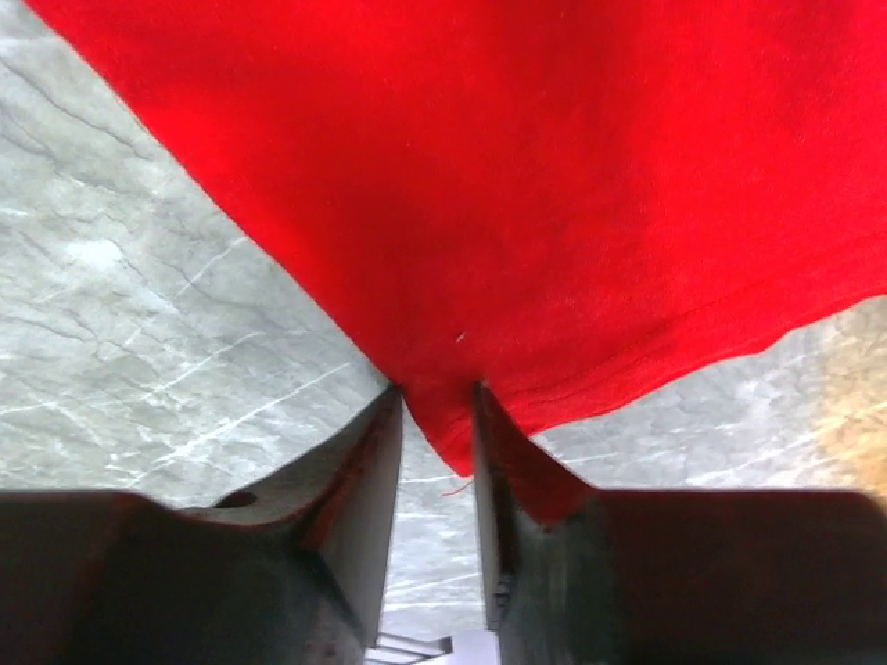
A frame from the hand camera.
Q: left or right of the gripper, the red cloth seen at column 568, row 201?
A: right
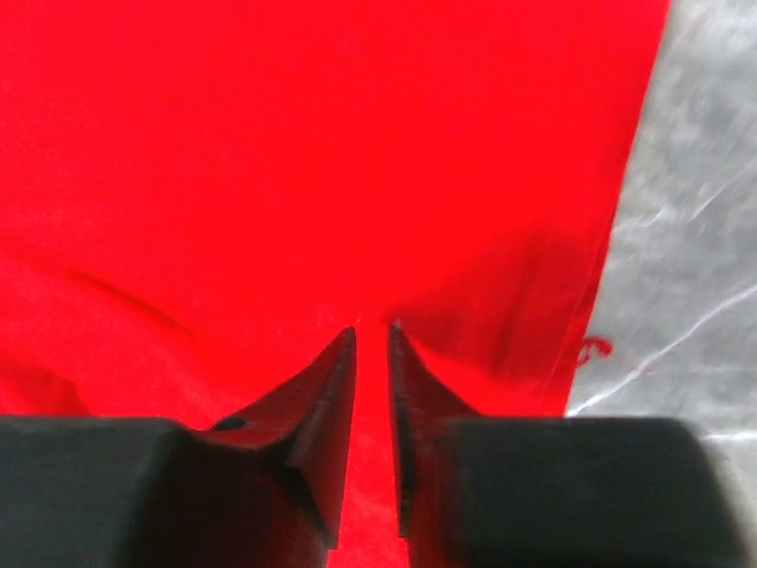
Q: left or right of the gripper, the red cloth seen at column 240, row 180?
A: left
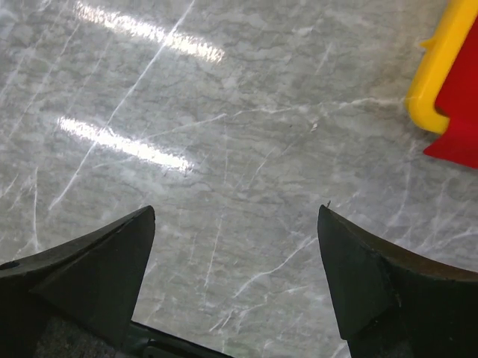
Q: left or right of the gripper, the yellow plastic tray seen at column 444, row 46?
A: right
